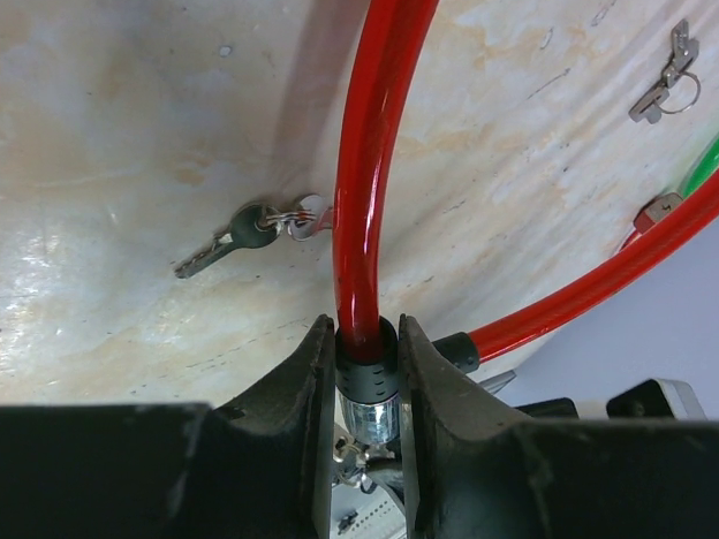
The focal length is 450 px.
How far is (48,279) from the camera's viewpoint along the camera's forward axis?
10.1 cm

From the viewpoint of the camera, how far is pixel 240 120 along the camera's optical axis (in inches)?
3.85

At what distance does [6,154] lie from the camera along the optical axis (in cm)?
7.7

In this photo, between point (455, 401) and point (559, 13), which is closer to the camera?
point (455, 401)

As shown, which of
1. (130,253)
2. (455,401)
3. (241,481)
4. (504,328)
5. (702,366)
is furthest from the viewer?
(702,366)

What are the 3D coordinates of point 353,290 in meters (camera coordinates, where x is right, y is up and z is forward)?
(-0.002, -0.006, 0.124)

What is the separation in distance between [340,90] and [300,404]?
72 mm

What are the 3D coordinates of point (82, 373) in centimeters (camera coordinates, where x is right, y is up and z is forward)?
(-8.1, -3.0, 13.1)

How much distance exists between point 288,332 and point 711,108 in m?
0.311

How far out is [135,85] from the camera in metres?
0.080

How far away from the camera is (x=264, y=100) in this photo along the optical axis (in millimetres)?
98

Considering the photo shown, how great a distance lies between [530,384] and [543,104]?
70.0cm

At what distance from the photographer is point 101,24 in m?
0.071

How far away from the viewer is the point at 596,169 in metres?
0.251

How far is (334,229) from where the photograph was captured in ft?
0.377

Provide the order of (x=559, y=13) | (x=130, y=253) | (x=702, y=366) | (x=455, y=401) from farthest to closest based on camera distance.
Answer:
1. (x=702, y=366)
2. (x=559, y=13)
3. (x=130, y=253)
4. (x=455, y=401)

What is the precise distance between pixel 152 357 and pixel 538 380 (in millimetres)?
742

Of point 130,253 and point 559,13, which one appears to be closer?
point 130,253

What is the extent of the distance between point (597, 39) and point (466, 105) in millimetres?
58

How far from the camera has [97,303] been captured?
114 millimetres

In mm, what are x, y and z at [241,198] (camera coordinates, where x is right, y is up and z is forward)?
(-30, 18, 115)

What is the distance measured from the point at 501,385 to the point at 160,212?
30.31 inches

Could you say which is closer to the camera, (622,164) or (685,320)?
(622,164)
